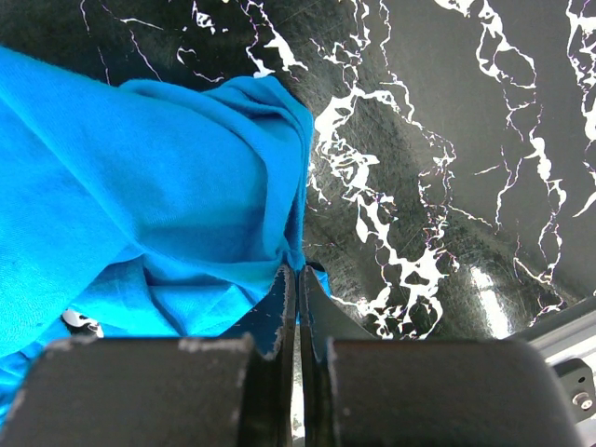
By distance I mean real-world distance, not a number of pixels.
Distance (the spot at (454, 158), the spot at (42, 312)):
22 cm
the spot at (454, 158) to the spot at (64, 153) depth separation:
9 cm
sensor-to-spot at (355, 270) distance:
23 cm
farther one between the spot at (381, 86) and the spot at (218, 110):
the spot at (381, 86)
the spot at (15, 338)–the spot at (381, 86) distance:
21 cm
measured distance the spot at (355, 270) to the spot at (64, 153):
16 cm
